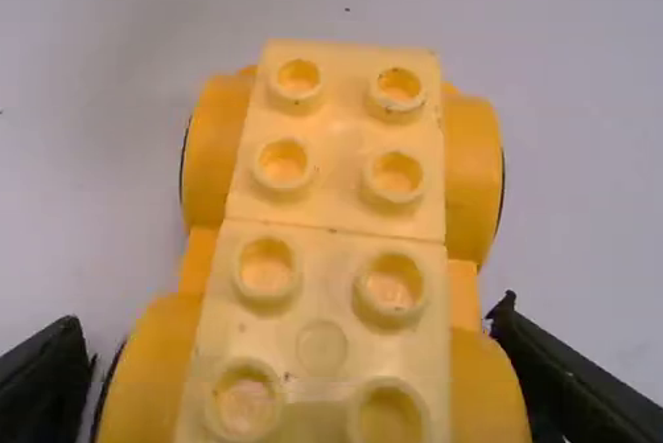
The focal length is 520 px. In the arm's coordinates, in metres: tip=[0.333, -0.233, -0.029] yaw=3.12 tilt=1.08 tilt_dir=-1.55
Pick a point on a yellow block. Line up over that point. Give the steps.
Yellow block: pixel (318, 366)
Where the gripper would land: (287, 341)
Offset right in the image ≈ 0.006 m
Offset up in the image ≈ -0.013 m
Image right, in the arm's axes = (cos(yaw), sin(yaw)) = (cos(3.12), sin(3.12)) = (-1.000, 0.022)
Image up, in the arm's axes = (-sin(yaw), cos(yaw)) = (-0.022, -1.000)
Move = offset right · image right + offset up · image up = 0.006 · (-1.000, 0.022) + (-0.013) · (-0.022, -1.000) = (-0.006, 0.013) m
Target = tip + move = (0.333, -0.233) + (-0.006, 0.013) = (0.327, -0.220) m
Length of the move = √((-0.006)² + 0.013²) = 0.014 m
Lined up already (within 0.02 m)? 0.014 < 0.02, so yes
